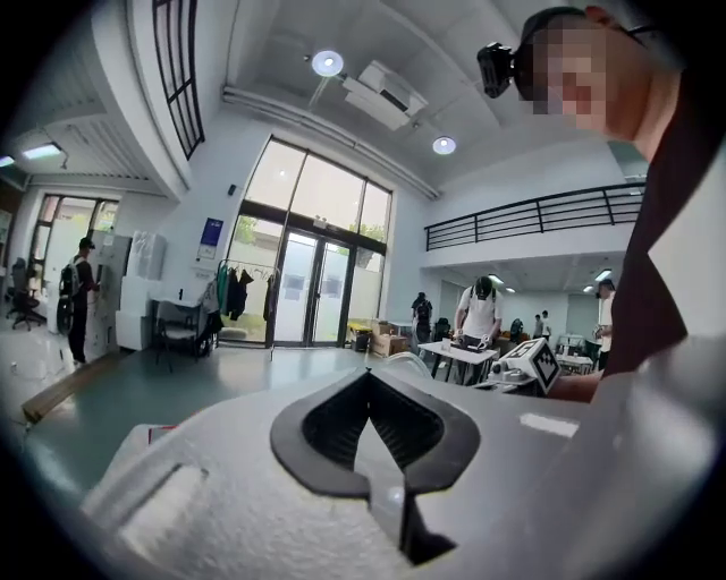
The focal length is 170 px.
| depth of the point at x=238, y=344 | 2638 mm |
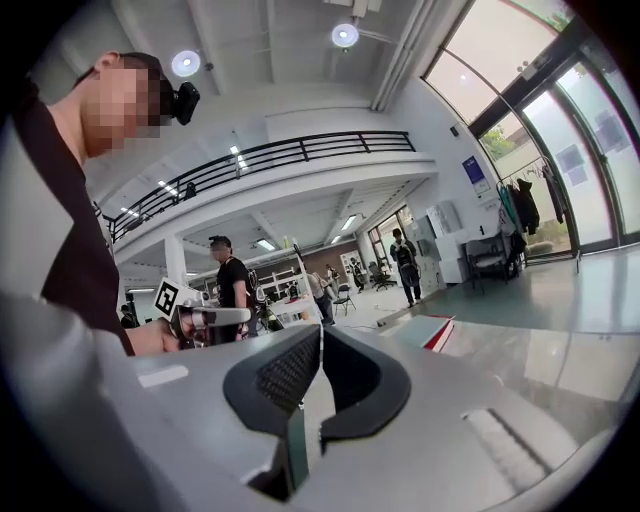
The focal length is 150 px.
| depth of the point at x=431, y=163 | 2584 mm |
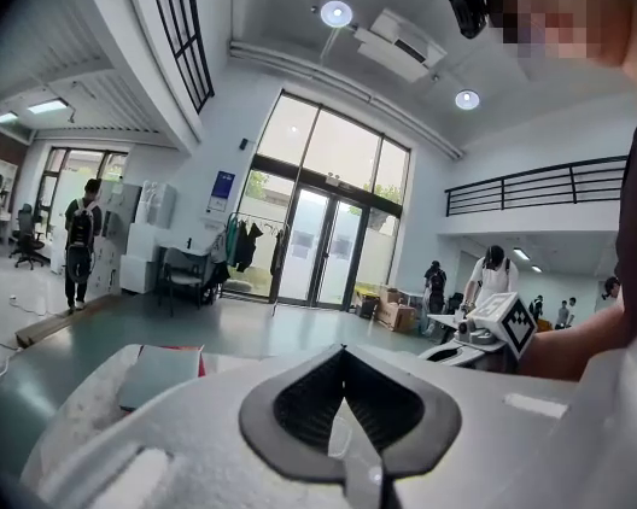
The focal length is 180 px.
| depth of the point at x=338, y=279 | 3785 mm |
